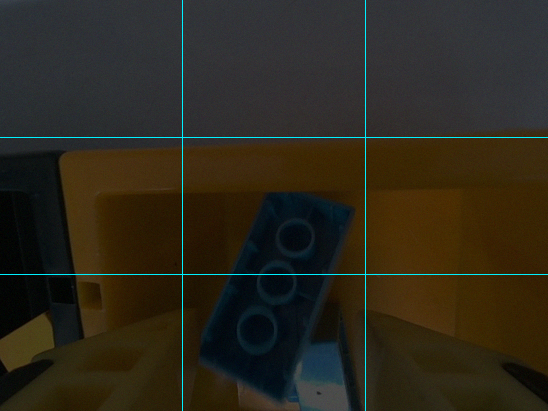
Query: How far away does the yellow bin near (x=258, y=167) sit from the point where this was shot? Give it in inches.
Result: 2.6
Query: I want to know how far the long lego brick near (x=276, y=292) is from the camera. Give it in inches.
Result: 4.1
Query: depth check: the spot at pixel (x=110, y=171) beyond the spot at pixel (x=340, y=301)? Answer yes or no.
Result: No.
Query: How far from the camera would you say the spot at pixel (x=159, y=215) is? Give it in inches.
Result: 3.8
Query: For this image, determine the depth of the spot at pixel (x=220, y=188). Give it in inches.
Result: 2.7
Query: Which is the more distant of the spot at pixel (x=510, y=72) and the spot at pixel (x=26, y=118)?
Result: spot at pixel (x=26, y=118)
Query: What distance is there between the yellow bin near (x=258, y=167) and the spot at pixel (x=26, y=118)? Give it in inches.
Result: 6.5
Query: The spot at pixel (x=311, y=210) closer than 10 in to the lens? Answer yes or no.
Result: Yes.
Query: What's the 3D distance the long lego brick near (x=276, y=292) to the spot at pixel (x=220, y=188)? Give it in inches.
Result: 1.9
